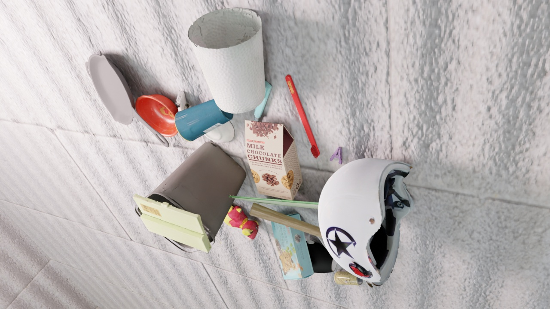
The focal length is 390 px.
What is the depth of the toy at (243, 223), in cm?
121.3
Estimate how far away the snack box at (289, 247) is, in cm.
109.5
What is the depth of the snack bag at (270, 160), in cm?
92.7
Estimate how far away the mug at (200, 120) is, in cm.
91.8
